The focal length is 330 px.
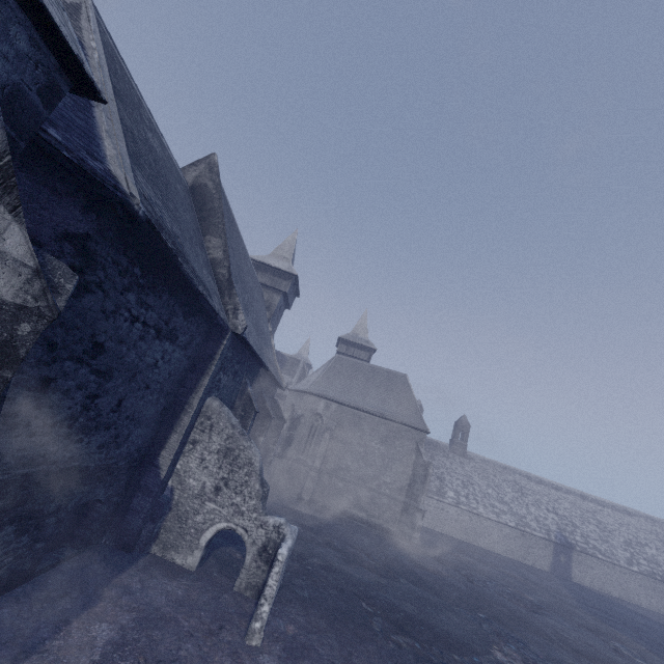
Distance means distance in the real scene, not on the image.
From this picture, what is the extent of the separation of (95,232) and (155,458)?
7.19 m

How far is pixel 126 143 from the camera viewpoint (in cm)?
636

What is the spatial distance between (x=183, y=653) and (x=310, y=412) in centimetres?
2055

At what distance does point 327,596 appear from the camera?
1095 cm

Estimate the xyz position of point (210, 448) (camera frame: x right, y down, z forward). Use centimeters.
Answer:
(-389, 372, 1059)

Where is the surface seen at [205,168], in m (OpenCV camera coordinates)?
(-5.10, -6.61, 13.44)

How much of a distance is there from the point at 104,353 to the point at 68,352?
0.86 m

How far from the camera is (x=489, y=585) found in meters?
19.5

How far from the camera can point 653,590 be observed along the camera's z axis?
3238 cm

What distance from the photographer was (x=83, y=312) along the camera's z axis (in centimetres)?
583

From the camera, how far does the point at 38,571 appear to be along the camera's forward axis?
7.06 meters

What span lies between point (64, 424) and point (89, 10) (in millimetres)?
8704

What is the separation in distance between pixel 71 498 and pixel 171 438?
3071 mm

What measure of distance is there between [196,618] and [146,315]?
23.0 feet

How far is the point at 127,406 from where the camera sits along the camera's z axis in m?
8.02

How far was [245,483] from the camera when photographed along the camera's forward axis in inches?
401

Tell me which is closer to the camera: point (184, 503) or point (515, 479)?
point (184, 503)

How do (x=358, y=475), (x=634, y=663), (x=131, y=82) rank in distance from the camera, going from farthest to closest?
1. (x=358, y=475)
2. (x=634, y=663)
3. (x=131, y=82)

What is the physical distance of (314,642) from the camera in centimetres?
823

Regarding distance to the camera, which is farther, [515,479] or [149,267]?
[515,479]

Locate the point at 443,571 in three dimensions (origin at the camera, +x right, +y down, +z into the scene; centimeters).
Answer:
(643, 1379, 1914)

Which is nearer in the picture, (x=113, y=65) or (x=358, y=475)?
(x=113, y=65)

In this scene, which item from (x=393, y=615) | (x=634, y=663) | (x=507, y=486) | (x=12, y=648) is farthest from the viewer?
(x=507, y=486)
